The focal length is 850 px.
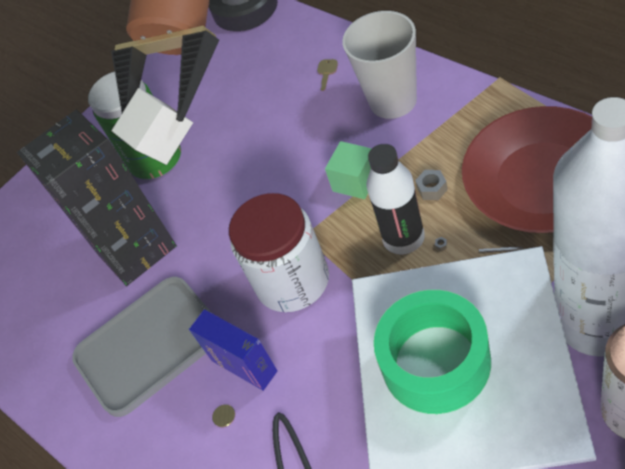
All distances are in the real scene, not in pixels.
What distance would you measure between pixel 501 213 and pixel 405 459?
321 millimetres

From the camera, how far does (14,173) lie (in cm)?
234.2

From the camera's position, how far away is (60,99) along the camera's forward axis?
2.48 m

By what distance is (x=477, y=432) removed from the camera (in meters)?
0.76

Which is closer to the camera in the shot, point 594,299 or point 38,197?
point 594,299

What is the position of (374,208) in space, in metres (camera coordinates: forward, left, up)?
(0.920, -0.067, 0.028)

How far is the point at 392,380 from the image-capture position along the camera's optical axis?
755 mm

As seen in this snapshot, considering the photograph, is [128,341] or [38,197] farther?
[38,197]

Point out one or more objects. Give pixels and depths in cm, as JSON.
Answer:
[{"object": "bottle", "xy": [605, 227], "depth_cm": 66.8}, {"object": "key", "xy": [326, 70], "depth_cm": 116.7}, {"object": "plate", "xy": [521, 165], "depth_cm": 99.7}]

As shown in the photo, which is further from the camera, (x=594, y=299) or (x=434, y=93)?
(x=434, y=93)

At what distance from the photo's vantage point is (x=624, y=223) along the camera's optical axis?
0.66 m

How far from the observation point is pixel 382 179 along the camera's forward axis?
2.872 ft

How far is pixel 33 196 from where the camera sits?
3.813ft

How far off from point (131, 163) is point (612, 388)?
2.147 feet

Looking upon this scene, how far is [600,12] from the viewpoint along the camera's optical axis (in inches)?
85.90

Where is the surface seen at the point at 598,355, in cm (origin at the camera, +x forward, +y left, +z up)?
(84.5, -28.7, -12.2)

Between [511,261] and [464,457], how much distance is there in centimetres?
20.9

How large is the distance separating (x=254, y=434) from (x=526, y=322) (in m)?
0.30
